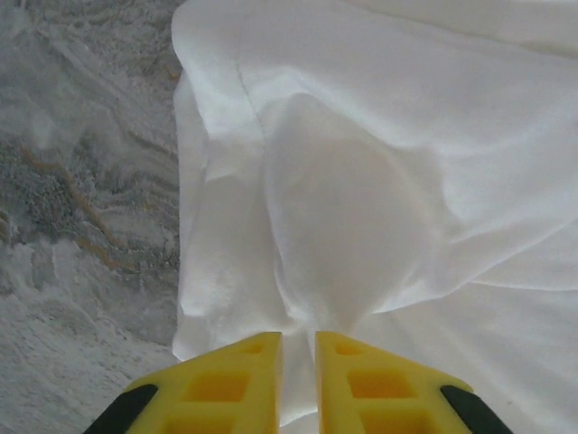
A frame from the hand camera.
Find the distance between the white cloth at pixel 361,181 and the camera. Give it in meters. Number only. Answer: 0.137
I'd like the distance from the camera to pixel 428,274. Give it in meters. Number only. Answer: 0.138
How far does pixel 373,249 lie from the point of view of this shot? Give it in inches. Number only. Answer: 5.5
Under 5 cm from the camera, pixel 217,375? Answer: No
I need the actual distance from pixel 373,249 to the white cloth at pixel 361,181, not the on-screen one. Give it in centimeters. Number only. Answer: 2.7
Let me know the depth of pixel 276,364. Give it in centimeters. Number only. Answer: 8.1
